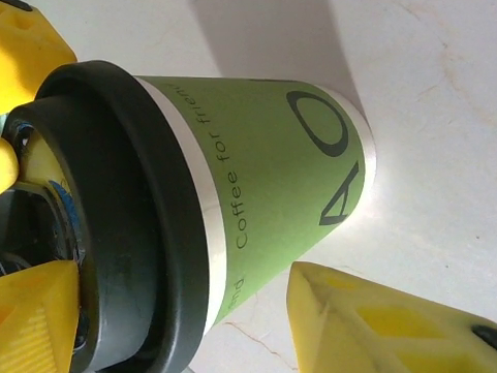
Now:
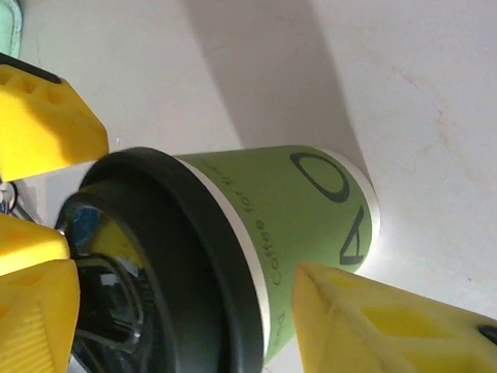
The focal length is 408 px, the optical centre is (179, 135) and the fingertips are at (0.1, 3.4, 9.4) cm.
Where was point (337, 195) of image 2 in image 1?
[332, 148]
